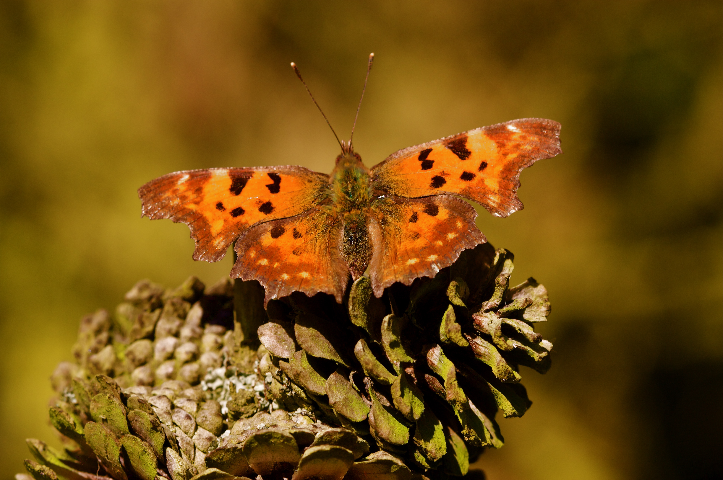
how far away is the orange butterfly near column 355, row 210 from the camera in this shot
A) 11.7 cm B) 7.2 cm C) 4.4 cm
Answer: B)
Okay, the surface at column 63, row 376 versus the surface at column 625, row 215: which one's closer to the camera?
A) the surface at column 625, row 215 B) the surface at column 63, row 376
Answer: B)
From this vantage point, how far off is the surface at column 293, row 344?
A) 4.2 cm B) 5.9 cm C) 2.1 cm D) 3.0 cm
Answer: B)
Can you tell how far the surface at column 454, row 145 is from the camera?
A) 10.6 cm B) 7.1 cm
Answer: B)
